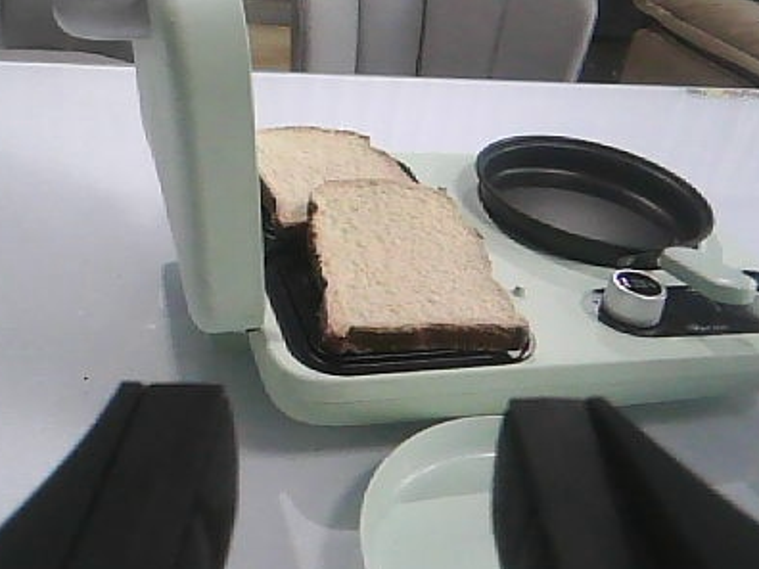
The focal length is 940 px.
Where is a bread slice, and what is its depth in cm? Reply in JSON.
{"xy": [401, 265], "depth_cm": 50.9}
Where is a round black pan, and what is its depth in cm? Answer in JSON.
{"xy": [589, 202], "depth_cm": 68.4}
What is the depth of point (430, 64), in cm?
151.8
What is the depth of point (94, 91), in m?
0.851
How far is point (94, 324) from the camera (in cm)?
55.3
